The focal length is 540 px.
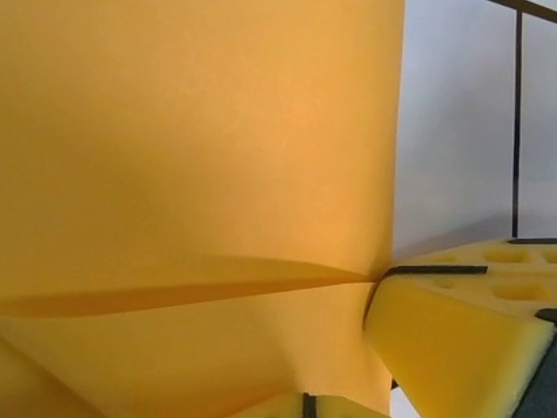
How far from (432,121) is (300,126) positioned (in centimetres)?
4.6

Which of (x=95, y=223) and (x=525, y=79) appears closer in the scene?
(x=95, y=223)

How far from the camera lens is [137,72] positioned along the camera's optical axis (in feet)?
0.277

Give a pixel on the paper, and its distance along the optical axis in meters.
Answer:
(170, 101), 0.088 meters

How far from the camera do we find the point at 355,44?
4.55 inches

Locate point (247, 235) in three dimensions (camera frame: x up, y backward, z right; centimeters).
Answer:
(-0.5, -10.0, -0.6)

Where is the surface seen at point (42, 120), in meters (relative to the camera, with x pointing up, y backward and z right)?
(0.012, -0.076, -0.033)

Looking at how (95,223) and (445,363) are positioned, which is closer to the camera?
(95,223)

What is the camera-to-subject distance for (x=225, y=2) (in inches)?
3.71

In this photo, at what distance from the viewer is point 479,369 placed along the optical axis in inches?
3.77

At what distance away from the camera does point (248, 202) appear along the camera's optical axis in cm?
10.0

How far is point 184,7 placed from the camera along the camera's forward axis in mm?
89

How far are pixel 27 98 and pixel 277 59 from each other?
4.5 centimetres

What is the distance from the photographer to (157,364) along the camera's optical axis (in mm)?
88

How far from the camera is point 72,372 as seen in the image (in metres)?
0.080

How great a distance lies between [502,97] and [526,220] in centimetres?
4.3

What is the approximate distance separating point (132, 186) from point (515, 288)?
3.05 inches

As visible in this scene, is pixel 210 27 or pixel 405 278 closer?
pixel 210 27
